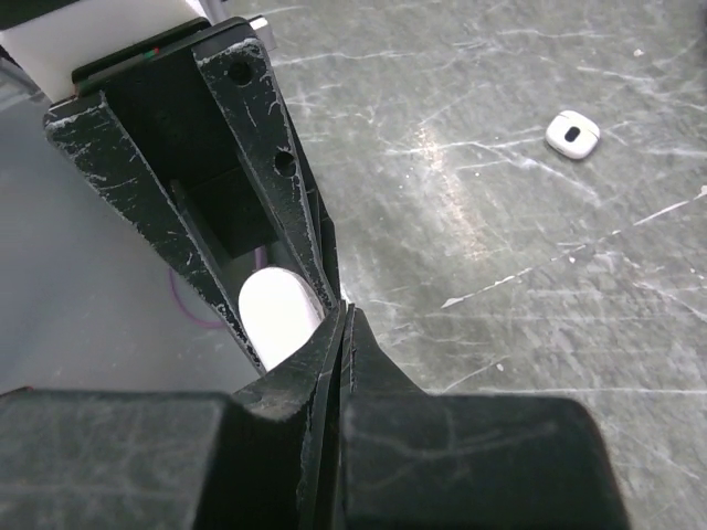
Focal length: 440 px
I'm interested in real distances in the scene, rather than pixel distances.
Please compute the straight-line distance between the point at (115, 225) and the point at (283, 93).
Answer: Just about 0.284 m.
How far away does the point at (283, 93) sit from the point where this was shot?
Answer: It's roughly 0.565 m from the lens.
How far away from the viewer does the point at (618, 181) sit?
Answer: Estimated at 0.482 m.
In terms of depth, which comes first from the camera: the point at (115, 225) or the point at (199, 82)?
Answer: Should be the point at (199, 82).
Where along the depth axis is the point at (327, 274), counting from the camera?
Answer: Approximately 0.201 m.
